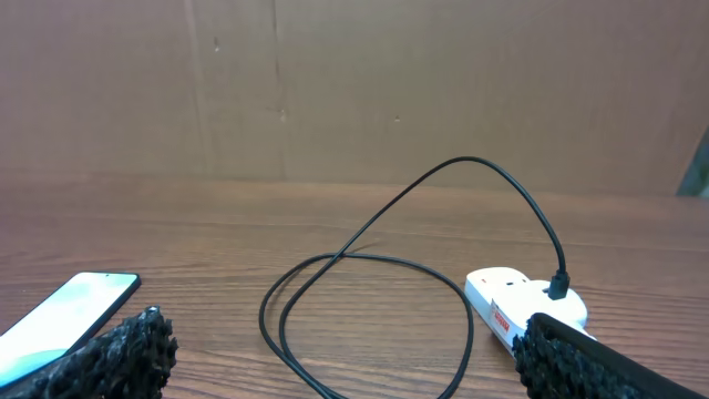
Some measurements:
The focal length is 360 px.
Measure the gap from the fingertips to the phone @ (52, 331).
14.2in

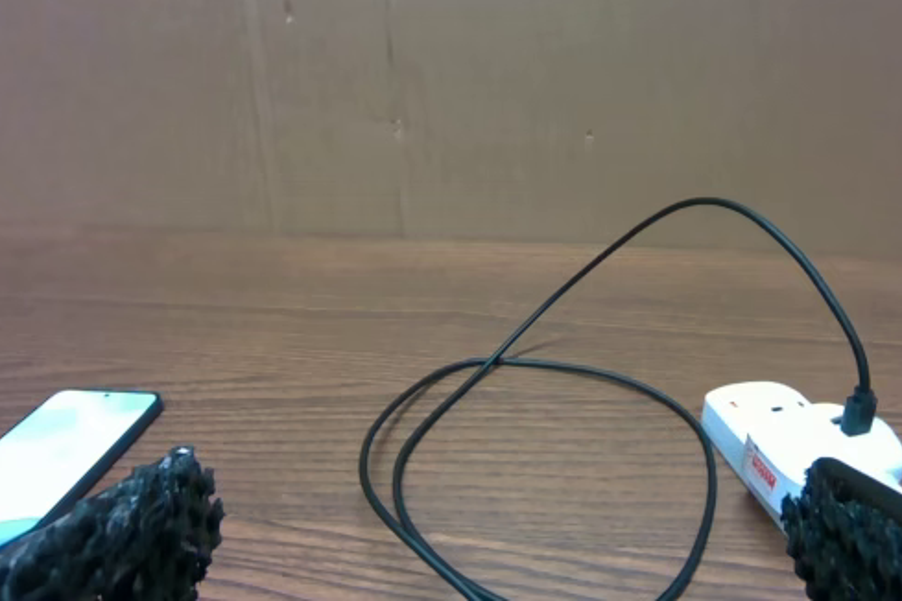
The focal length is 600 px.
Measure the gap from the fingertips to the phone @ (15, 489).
14.2in

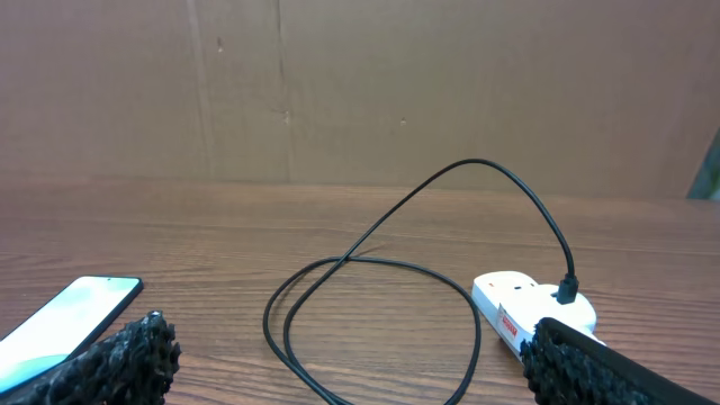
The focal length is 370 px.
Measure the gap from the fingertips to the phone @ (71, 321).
14.5in

